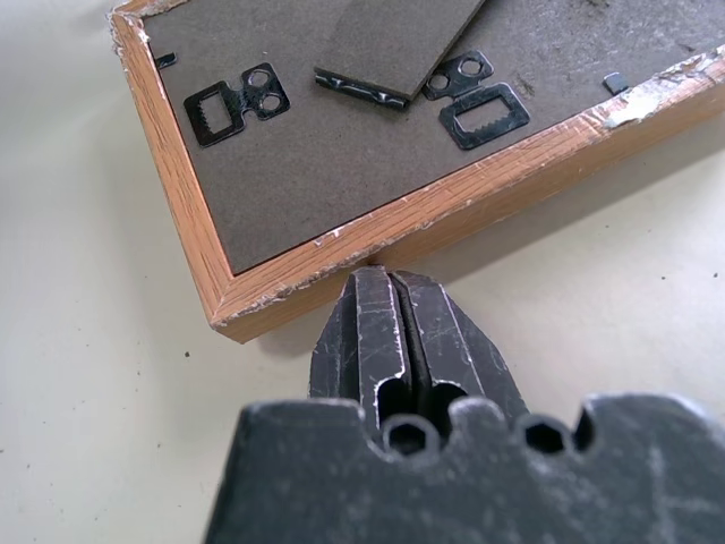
nearest pick (the spot at pixel (361, 390), the spot at pixel (540, 70)): The spot at pixel (361, 390).
measured depth of the spot at pixel (589, 176): 128 millimetres.
the spot at pixel (92, 211) range from camera: 160 millimetres.
